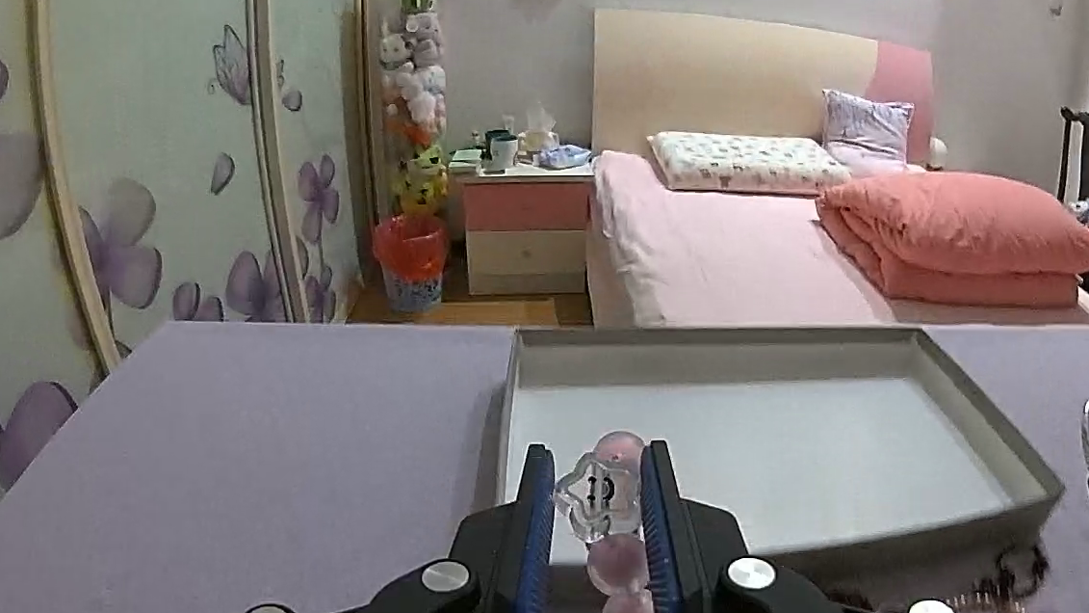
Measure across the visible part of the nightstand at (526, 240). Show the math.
True size ≈ 46.1 cm
Edges: (524, 165), (528, 293)
Apparent size = √((528 - 524)² + (293 - 165)²) = 128 px
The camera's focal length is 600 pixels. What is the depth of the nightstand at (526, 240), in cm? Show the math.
Depth = focal length × true size / apparent size = 600 × 46.1 / 128 = 216.1 cm
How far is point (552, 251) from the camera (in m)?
2.074
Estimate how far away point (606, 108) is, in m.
2.121
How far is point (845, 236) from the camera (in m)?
1.508
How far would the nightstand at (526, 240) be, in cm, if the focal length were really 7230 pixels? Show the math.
Depth = focal length × true size / apparent size = 7230 × 46.1 / 128 = 2603.9 cm
